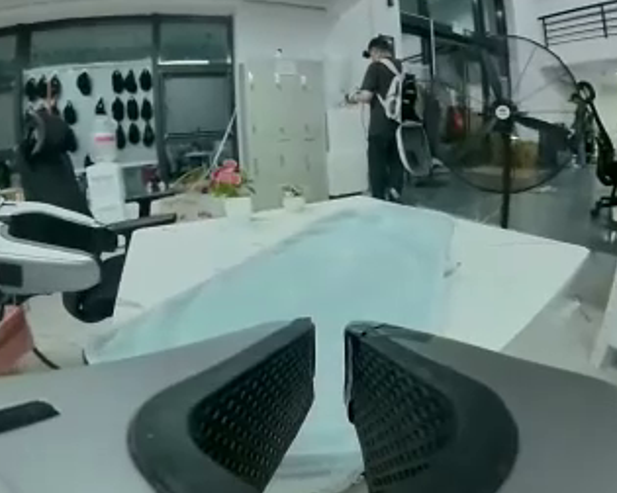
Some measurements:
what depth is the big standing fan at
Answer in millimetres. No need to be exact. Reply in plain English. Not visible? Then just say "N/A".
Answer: In camera coordinates, the big standing fan has a depth of 1102 mm.
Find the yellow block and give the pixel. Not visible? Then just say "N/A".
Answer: N/A
